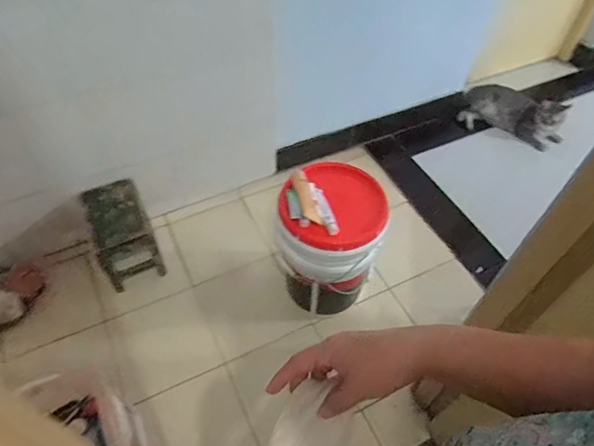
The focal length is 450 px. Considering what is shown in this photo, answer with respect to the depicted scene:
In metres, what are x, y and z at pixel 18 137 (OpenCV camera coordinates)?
(-0.859, -0.265, 1.389)

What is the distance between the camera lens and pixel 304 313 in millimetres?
1474

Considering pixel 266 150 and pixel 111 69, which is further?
pixel 266 150

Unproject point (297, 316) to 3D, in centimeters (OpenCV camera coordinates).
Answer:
(0.1, 30.9, 148.0)

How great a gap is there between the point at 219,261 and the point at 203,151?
41.5 cm

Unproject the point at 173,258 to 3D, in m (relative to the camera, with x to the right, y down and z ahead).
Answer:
(-0.435, 0.127, 1.587)

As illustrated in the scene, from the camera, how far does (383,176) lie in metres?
1.935

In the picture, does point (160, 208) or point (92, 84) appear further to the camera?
point (160, 208)

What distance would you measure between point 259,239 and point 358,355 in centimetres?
127.2

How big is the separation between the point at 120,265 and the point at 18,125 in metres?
0.525

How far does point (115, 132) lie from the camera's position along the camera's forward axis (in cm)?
152.6

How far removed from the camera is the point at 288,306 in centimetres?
150.0

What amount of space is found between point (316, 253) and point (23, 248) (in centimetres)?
101.2

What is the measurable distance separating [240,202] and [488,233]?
1.582m

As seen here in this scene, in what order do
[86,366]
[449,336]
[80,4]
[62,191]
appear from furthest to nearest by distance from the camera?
[62,191] > [86,366] > [80,4] > [449,336]

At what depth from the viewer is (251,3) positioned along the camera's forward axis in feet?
4.149

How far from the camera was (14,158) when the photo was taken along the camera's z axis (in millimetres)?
1407

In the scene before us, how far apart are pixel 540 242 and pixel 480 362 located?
386 millimetres

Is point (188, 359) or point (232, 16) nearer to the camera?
point (232, 16)

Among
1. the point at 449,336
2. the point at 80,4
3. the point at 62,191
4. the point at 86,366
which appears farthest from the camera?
the point at 62,191

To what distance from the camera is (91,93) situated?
142.9 centimetres

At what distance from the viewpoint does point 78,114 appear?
1446 mm

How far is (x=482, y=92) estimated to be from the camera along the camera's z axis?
198.5cm
